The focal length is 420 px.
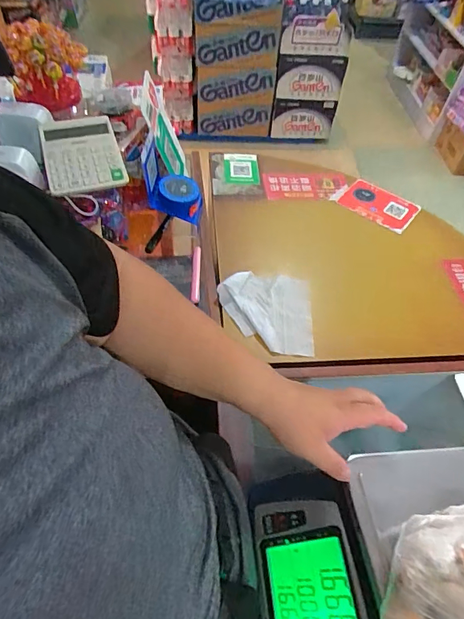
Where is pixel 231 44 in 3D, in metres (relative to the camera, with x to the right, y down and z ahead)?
(-0.004, -1.257, 1.988)

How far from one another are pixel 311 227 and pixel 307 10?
157.4cm

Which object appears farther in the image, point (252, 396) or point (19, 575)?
point (252, 396)

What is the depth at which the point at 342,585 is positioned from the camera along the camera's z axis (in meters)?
0.44

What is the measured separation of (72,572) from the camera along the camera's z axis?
22.5 centimetres

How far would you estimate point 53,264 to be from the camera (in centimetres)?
27.9

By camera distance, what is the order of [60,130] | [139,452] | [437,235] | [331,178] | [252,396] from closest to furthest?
[139,452] → [252,396] → [60,130] → [437,235] → [331,178]

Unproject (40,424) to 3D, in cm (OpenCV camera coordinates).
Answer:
(-10.6, 6.4, 23.3)

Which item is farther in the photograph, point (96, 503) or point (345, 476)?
point (345, 476)

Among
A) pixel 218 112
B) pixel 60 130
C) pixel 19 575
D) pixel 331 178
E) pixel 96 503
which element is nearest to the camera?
pixel 19 575

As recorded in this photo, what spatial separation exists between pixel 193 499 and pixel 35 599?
0.16m

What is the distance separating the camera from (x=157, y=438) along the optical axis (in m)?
0.31

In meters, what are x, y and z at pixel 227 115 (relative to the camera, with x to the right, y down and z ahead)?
(-0.027, -1.063, 2.299)

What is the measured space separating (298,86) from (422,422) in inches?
79.75

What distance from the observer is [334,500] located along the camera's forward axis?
0.48 metres

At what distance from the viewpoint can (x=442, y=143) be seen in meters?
2.37

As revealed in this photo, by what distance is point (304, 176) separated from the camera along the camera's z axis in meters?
0.98

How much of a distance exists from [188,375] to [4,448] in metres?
0.24

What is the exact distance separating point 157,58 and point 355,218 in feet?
5.75

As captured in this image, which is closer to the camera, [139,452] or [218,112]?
[139,452]

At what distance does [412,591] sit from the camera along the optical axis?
13.71 inches

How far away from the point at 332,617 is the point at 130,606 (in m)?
0.28

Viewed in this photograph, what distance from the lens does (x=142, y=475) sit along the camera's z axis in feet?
0.92
